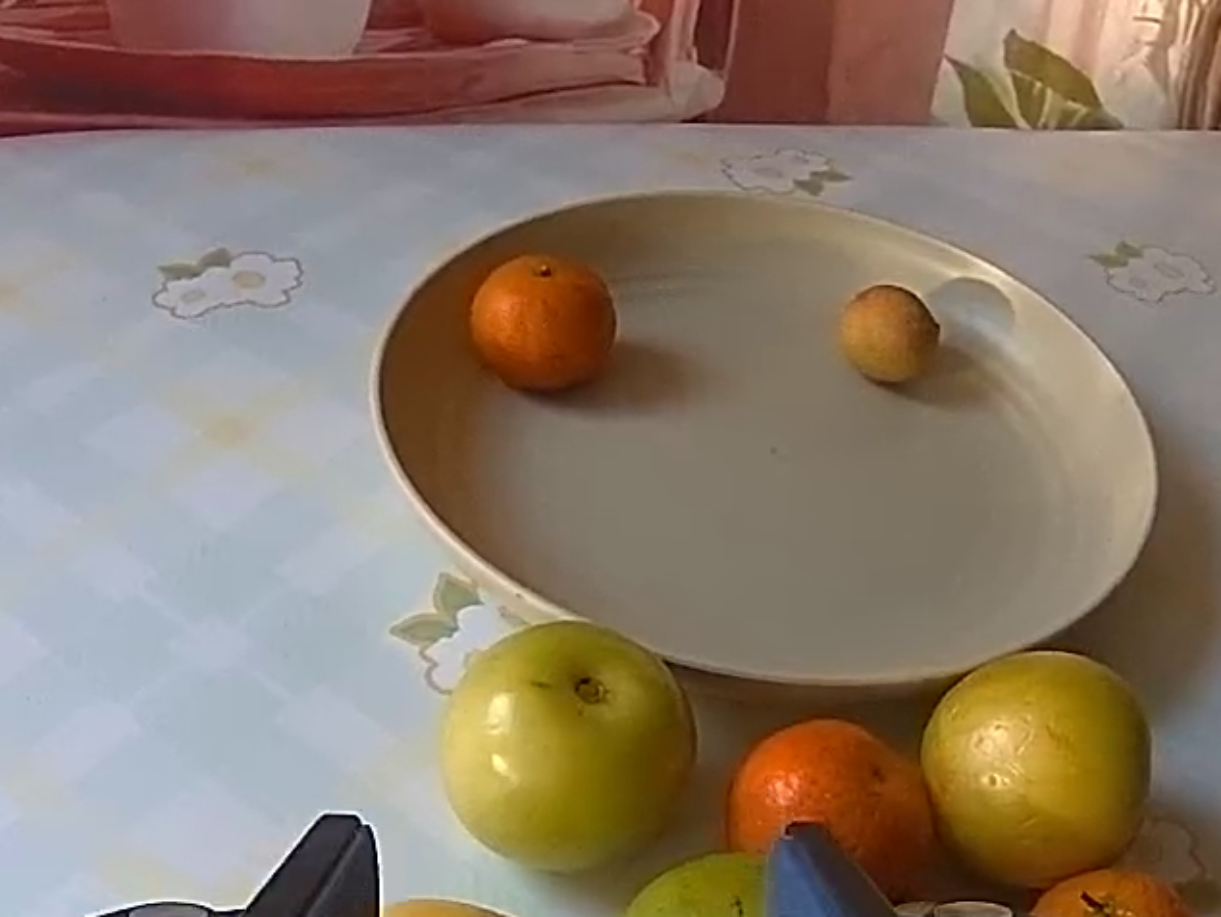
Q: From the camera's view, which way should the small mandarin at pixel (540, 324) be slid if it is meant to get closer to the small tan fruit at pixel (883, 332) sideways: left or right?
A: right
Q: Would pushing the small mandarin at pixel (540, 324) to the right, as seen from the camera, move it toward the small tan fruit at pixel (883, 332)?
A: yes
